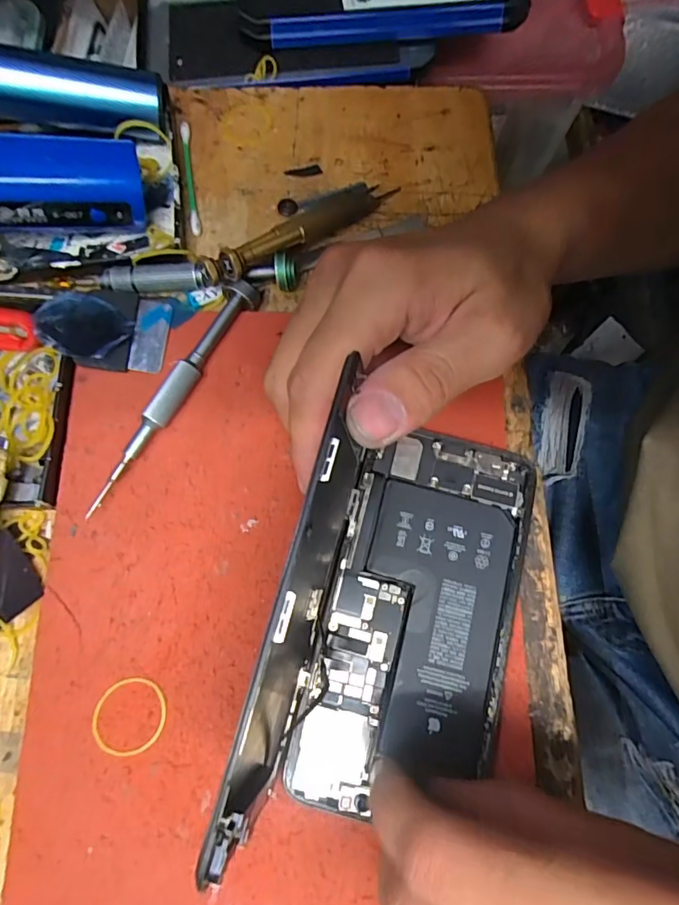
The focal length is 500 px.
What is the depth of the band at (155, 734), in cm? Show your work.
Edge pixels: (129, 677), (129, 758)
True size across the view ≈ 3.2 cm
Size in the image = 758 - 677 = 81 px
Distance = focal length × true size / size in the image = 500 × 3.2 / 81 = 19.8 cm
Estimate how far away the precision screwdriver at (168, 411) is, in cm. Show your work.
Edge pixels: (258, 287), (85, 518)
True size across the view ≈ 13.3 cm
Size in the image = √((258 - 85)² + (518 - 287)²) = 289 px
Distance = focal length × true size / size in the image = 500 × 13.3 / 289 = 23.0 cm
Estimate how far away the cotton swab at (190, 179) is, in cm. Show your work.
Edge pixels: (183, 120), (196, 237)
True size across the view ≈ 6.3 cm
Size in the image = √((196 - 183)² + (237 - 120)²) = 118 px
Distance = focal length × true size / size in the image = 500 × 6.3 / 118 = 26.7 cm
